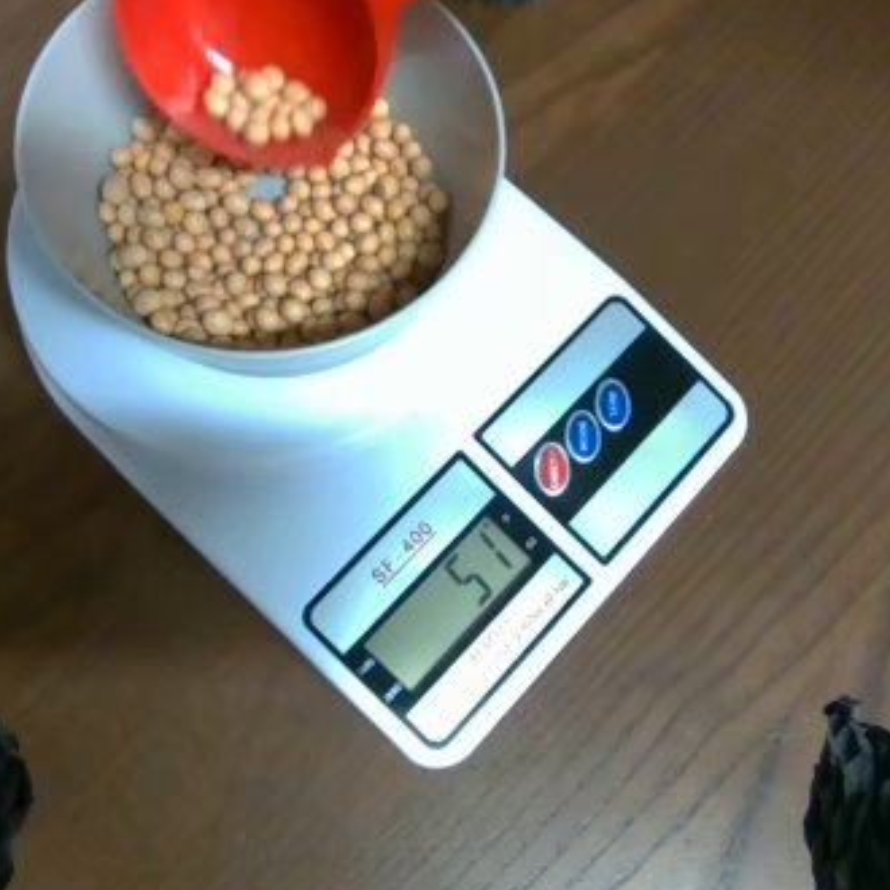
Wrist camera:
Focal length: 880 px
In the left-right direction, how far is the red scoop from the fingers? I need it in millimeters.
left by 54 millimetres
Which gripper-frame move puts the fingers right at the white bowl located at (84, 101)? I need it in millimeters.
left by 92 millimetres, up by 56 millimetres, forward by 183 millimetres
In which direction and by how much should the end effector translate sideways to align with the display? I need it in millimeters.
right by 11 millimetres
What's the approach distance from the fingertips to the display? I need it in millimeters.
around 142 millimetres
